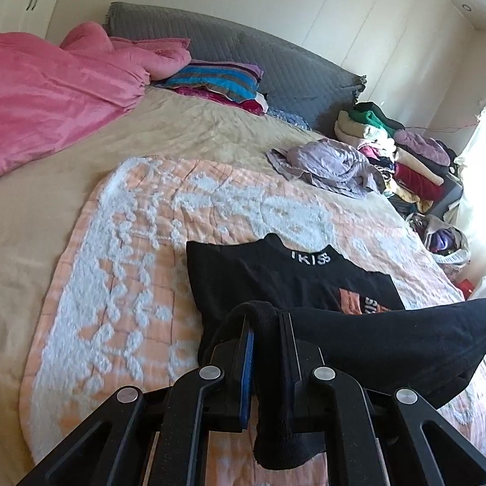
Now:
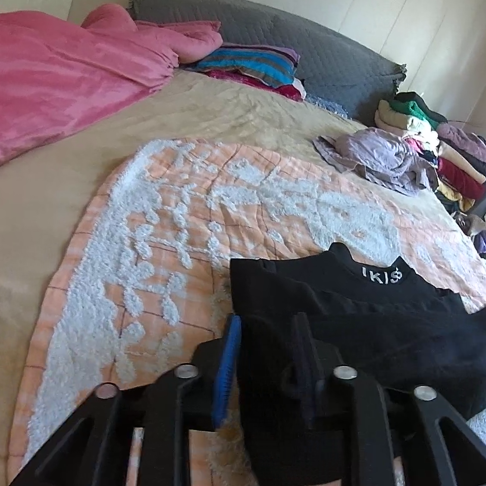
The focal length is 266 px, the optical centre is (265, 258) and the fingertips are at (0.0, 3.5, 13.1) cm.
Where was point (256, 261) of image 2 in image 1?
[205, 244]
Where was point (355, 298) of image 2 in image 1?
[282, 272]
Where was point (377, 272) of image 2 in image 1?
[305, 255]
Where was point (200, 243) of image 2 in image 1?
[166, 233]
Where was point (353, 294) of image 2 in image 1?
[281, 269]
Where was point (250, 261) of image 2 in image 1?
[201, 244]
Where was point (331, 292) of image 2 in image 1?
[261, 266]
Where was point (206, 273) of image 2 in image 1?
[169, 253]
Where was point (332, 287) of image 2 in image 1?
[263, 263]
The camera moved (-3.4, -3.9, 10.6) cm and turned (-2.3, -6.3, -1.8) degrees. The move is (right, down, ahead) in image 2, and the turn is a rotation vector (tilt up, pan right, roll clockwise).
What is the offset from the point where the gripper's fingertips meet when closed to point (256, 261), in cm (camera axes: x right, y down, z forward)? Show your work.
Match in image 1: (205, 244)
Lens distortion: small
Without the rotation = (205, 244) rotated by (2.3, 6.3, 1.8) degrees = (236, 232)
Disparity in y = 232 - 261 = -29 px
Pixels from centre = 232 - 258 = -26 px
Depth = (focal length * move down - pixels from centre * move ahead) / disparity = (266 * (-3.9) - (-26) * 10.6) / (-29) = (-1037.4 - (-275.6)) / (-29) = -761.8 / (-29) = 26.3 cm
Right of the camera = (x - centre x) * depth / focal length = (256 - 265) * 26.3 / 266 = -0.9 cm
Down from the camera = (y - centre y) * depth / focal length = (261 - 258) * 26.3 / 266 = 0.3 cm
Offset = (right, down, depth) - fingertips = (-0.9, 0.3, 26.3) - (0.0, 3.5, 13.1) = (-0.9, -3.2, 13.2) cm
Would closing now pinch that exact spot? no
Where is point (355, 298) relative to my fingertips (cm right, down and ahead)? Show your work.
Match in image 1: (282, 272)
Lens distortion: too large to triangulate
Estimated depth ≈ 29.2 cm
Right of the camera ≈ 10.5 cm
Down from the camera ≈ 4.6 cm
Offset = (right, down, depth) - fingertips = (10.5, 4.6, 29.2) - (0.0, 3.5, 13.1) = (10.5, 1.1, 16.1) cm
Would closing now pinch that exact spot? no
